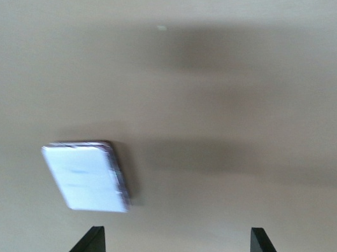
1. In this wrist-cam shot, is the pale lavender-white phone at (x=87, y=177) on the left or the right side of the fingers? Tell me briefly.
left
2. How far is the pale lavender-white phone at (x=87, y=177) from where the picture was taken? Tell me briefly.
Maybe 26.2 centimeters.
